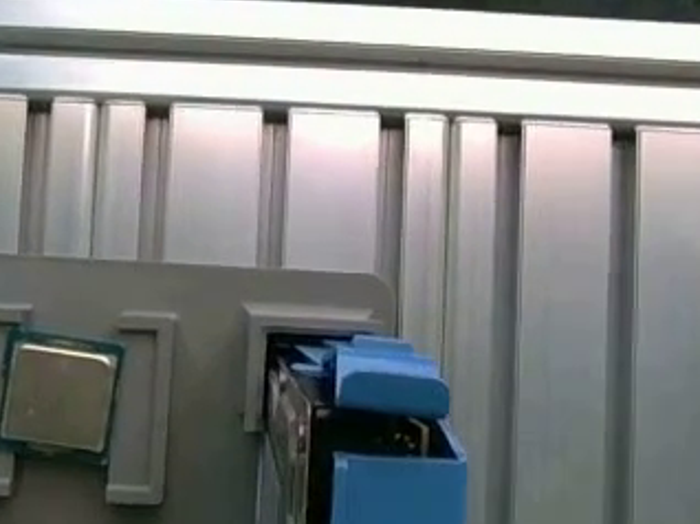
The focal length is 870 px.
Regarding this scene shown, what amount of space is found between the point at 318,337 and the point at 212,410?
0.043 metres

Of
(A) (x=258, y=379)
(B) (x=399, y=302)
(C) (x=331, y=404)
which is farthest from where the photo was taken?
(B) (x=399, y=302)

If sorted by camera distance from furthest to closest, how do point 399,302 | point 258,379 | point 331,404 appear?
point 399,302 > point 258,379 > point 331,404

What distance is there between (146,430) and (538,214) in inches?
5.81

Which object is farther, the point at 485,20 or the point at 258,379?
the point at 485,20

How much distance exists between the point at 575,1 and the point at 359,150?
98.0 centimetres

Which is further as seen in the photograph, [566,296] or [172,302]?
[566,296]

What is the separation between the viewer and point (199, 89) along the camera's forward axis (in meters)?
0.289

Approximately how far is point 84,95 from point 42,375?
0.094 meters

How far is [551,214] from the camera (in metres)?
0.301

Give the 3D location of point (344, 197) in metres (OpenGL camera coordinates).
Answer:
(-0.002, 0.022, -0.293)

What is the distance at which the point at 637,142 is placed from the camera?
0.306m

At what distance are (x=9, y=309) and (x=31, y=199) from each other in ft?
0.133

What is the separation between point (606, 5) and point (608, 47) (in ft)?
3.117

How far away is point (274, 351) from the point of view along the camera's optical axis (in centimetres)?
26.8

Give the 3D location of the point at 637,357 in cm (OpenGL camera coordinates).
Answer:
(9.6, -3.2, -30.2)

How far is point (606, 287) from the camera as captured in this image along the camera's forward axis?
0.990 ft

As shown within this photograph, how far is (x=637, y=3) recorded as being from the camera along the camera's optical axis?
3.892 ft

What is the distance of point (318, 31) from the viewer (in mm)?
293

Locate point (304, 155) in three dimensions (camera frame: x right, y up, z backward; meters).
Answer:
(-0.015, 0.036, -0.292)

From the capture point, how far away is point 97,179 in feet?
0.932

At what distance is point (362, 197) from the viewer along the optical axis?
0.293 metres

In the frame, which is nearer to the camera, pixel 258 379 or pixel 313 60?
pixel 258 379
